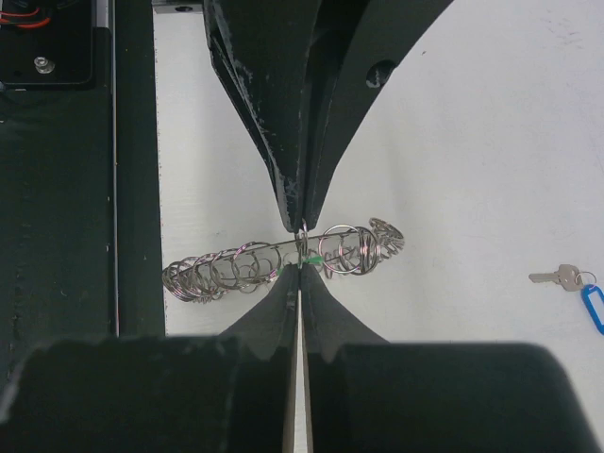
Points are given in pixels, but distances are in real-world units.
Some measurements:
Q: How far does pixel (494, 235) sit from pixel (434, 215)?
A: Around 62 millimetres, point to point.
Q: How far is pixel (494, 235) beyond pixel (164, 289) as seen from the camera?
A: I'd say 62 millimetres.
Q: What's the distance from my viewpoint to pixel (113, 276)?
A: I'd say 276 millimetres.
Q: What's the spatial distance between pixel (164, 289) and pixel (460, 169)?
A: Looks like 287 millimetres.
Q: Based on this photo, what's the distance between pixel (24, 404) and pixel (113, 276)?
A: Just about 274 millimetres.
Q: Ranking pixel (24, 404) and pixel (460, 169) by distance from the camera, which comes out farther?
A: Looks like pixel (460, 169).
